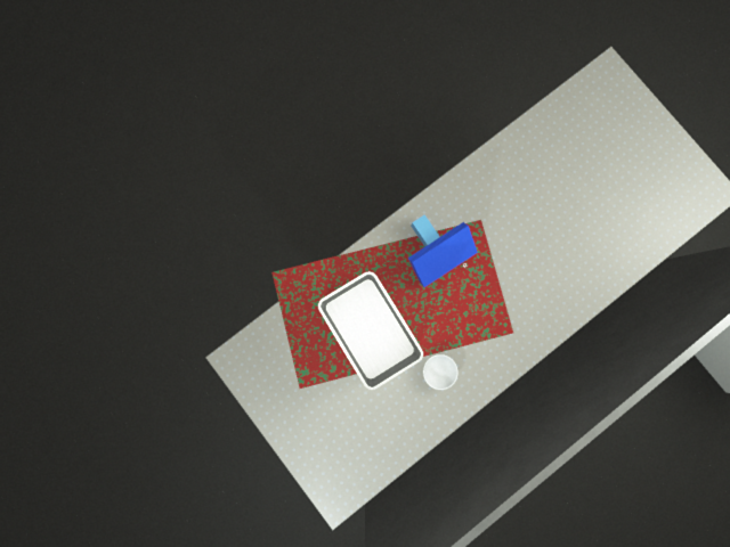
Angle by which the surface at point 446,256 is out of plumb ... 46°
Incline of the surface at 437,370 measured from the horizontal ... 1°
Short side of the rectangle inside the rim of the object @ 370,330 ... 14.9 centimetres
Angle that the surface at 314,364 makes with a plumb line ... 90°
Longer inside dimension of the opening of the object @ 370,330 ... 23.7 centimetres
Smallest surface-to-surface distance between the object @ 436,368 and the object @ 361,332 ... 3.6 centimetres
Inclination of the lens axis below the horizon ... 84°
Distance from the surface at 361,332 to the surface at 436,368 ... 22.7 centimetres
